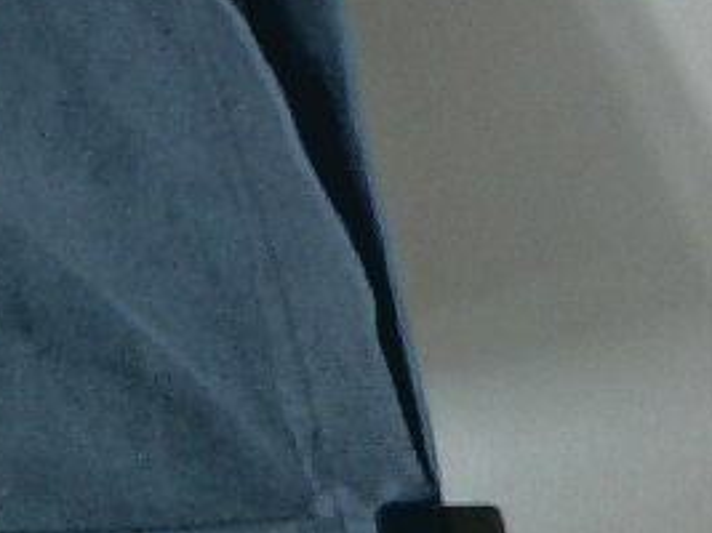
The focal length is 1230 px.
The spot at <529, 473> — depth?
22.5 centimeters
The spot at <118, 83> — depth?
20.5 centimeters
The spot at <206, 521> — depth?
21.3 centimeters
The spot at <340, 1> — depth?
18.7 centimeters
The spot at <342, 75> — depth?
18.7 centimeters
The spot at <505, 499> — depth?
22.7 centimeters
